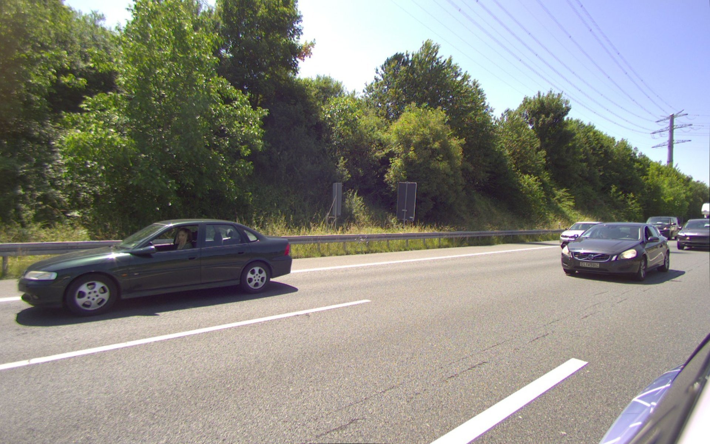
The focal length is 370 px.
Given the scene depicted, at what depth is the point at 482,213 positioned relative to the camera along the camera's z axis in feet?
99.9

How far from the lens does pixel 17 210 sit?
473 inches

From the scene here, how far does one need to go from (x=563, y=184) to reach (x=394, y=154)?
118 feet

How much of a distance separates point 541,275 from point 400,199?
11.5m

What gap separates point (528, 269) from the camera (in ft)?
36.1

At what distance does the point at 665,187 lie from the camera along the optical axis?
63003mm

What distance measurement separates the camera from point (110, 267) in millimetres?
5587

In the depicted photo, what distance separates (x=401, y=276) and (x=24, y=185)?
13126mm

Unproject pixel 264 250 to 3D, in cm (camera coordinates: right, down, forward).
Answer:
(-169, 63, 728)

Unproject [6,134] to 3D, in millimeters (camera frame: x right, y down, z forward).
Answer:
(-13696, -3185, 14601)

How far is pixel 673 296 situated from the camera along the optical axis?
7.09 metres

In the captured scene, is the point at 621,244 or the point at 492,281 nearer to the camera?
the point at 492,281

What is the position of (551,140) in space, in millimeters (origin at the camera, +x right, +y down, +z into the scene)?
(27159, -10091, 49511)

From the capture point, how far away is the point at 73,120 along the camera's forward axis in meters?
15.3

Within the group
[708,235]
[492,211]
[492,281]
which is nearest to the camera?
[492,281]

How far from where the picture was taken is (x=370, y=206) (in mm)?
23533

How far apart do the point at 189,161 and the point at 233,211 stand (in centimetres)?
293

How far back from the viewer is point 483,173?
3047 centimetres

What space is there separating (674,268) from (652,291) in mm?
5230

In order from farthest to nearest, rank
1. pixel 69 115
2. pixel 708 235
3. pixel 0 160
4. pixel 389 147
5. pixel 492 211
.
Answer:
pixel 492 211 → pixel 389 147 → pixel 708 235 → pixel 69 115 → pixel 0 160

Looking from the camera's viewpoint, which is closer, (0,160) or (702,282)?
(702,282)

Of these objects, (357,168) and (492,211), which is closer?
(357,168)

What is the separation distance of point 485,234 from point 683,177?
8260 centimetres
